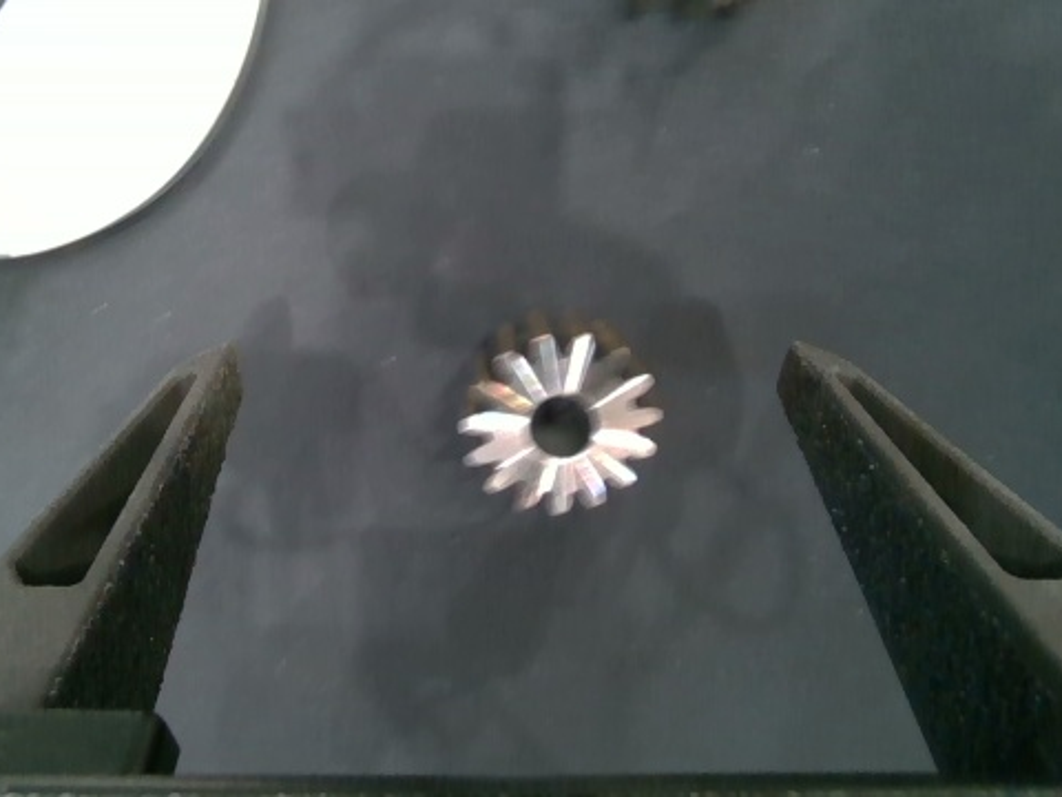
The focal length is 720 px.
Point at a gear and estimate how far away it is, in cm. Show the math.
Pixel: (558, 423)
Endpoints: (482, 381), (628, 459)
Apparent span = sqrt((628 - 482)^2 + (459 - 381)^2) = 166 px
Real span: about 3.7 cm
Depth = focal length * real span / apparent span = 720 * 3.7 / 166 = 16.0 cm
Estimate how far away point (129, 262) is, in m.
0.169
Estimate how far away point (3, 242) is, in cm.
16.1
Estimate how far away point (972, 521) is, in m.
0.088
